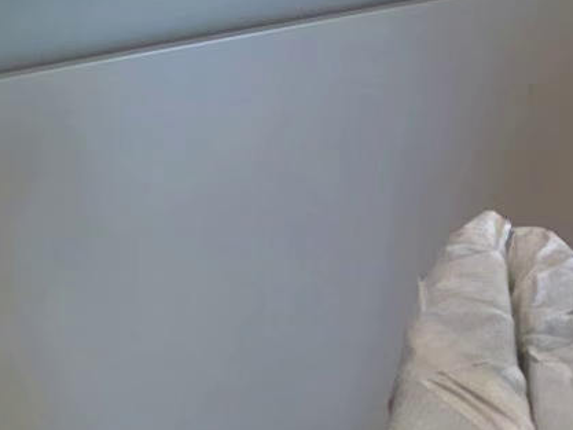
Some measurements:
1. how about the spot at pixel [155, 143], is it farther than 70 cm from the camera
no
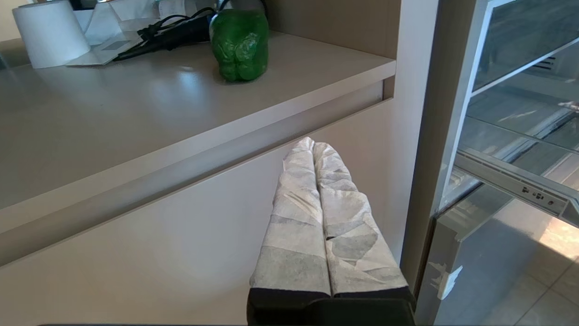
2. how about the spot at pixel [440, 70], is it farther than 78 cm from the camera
no
